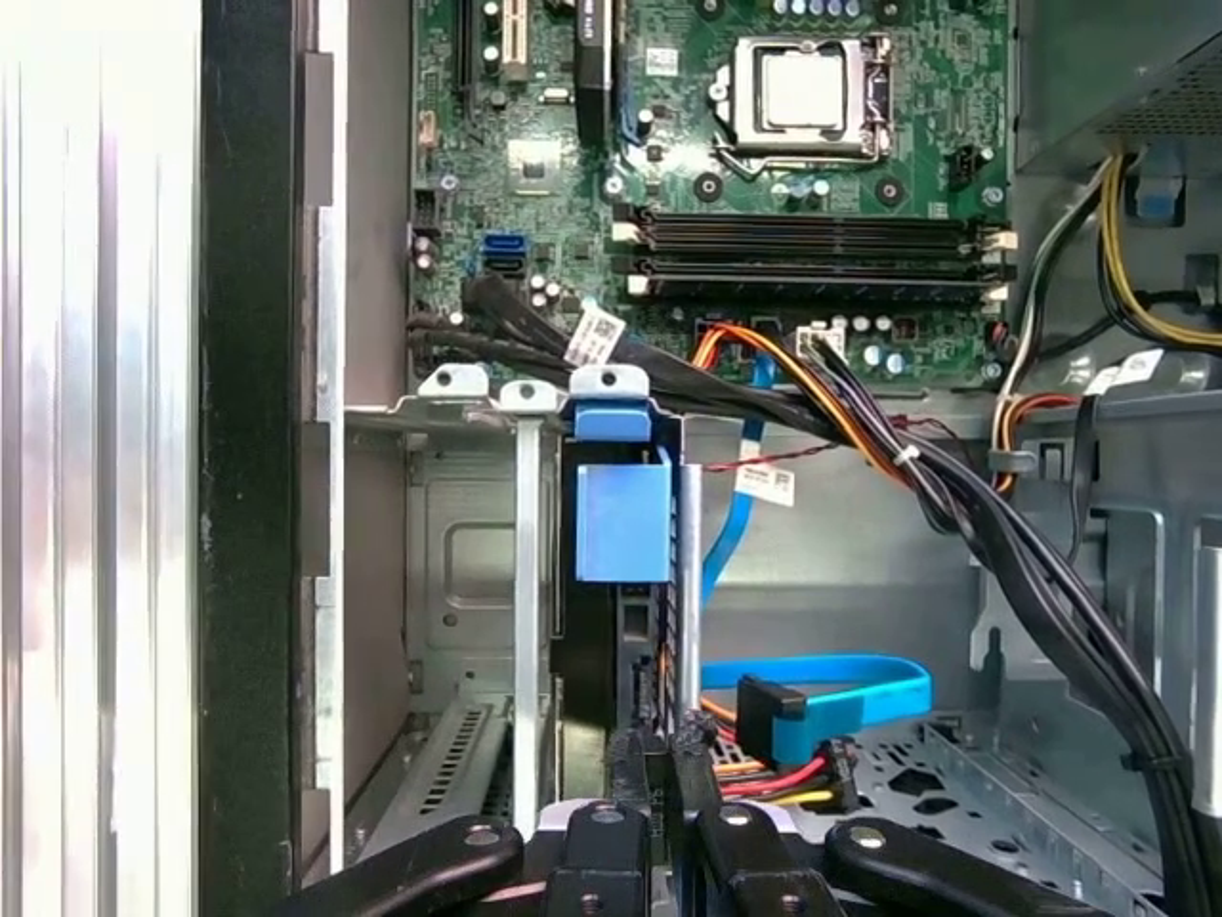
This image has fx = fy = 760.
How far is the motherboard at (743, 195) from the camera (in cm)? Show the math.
Actual size ≈ 24.1 cm
Edges: (413, 195), (1007, 195)
Size in the image = 1007 − 413 = 594 px
Depth = focal length × actual size / size in the image = 760 × 24.1 / 594 = 30.8 cm
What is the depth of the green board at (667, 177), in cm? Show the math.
Actual size ≈ 24.2 cm
Edges: (413, 177), (1005, 177)
Size in the image = 1005 − 413 = 592 px
Depth = focal length × actual size / size in the image = 760 × 24.2 / 592 = 31.1 cm
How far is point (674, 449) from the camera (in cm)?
18.0
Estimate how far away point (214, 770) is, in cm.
14.9
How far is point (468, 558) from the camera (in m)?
0.320
